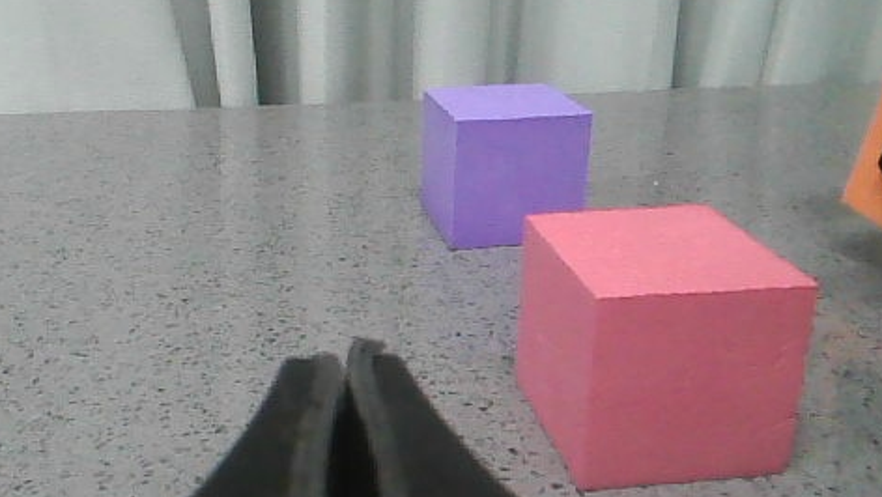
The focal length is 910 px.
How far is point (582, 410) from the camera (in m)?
0.247
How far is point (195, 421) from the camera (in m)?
0.285
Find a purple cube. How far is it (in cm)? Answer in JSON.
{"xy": [507, 150], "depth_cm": 39.3}
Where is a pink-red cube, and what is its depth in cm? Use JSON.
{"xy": [664, 333], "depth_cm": 23.7}
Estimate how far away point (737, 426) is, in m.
0.249
